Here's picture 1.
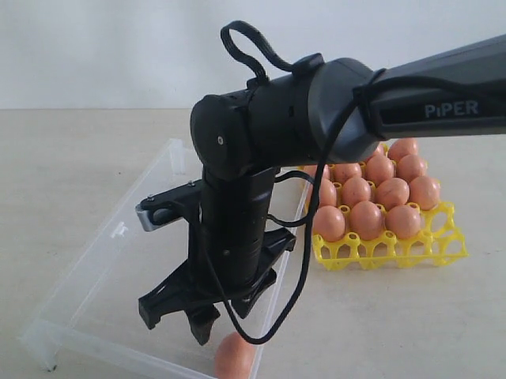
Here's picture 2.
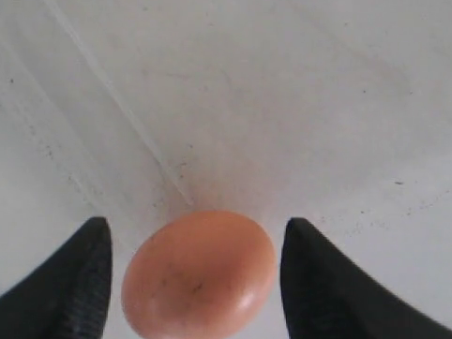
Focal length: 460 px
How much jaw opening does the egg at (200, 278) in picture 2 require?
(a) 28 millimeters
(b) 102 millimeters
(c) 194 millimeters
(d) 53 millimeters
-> (d) 53 millimeters
